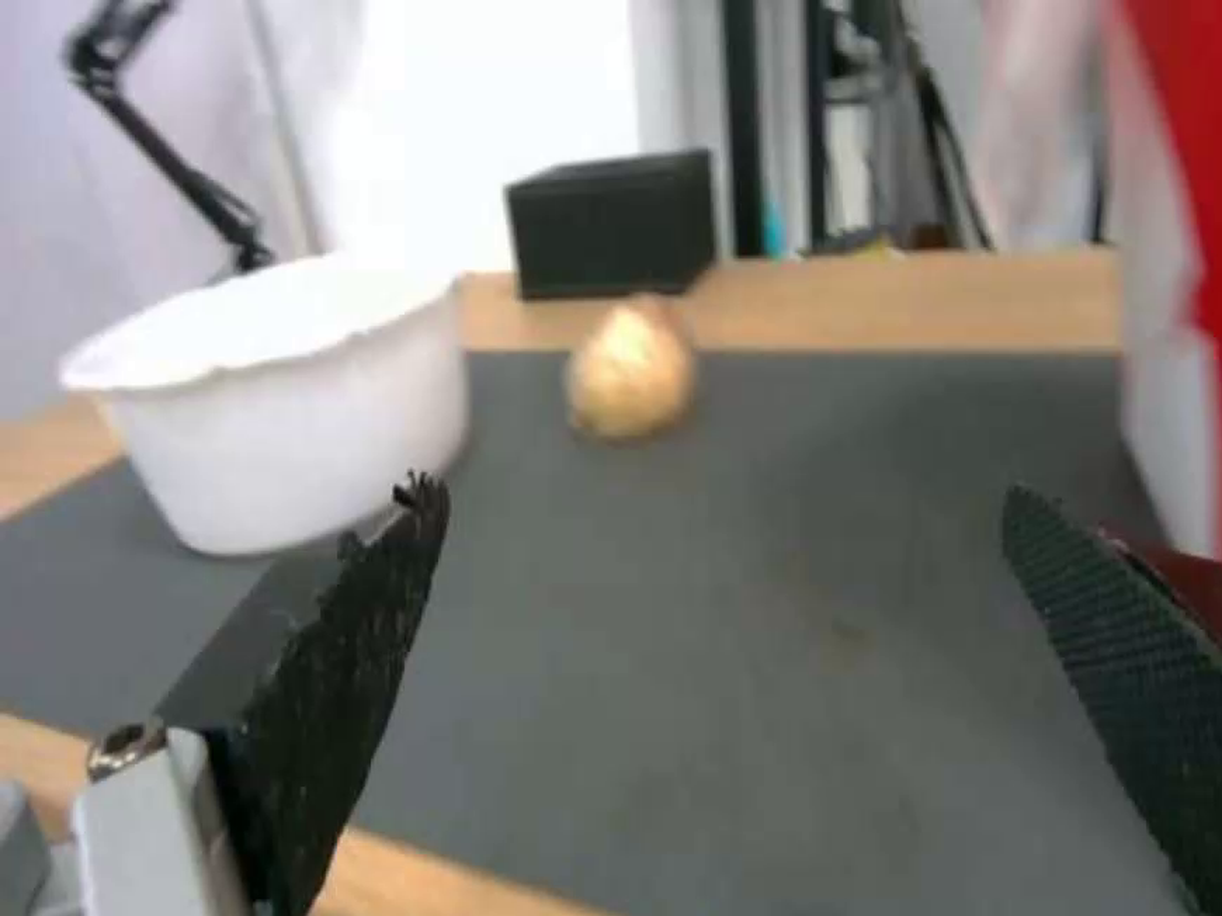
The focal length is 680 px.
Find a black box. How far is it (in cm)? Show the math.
Pixel: (620, 226)
Endpoints: (512, 240), (712, 219)
Size in pixels = sqrt((712 - 512)^2 + (240 - 219)^2) = 201 px
Physical size: about 21.8 cm
Distance = focal length * physical size / size in pixels = 680 * 21.8 / 201 = 73.8 cm
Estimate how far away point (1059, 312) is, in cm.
52.1
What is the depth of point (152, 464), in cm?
38.1
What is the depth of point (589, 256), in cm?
72.1
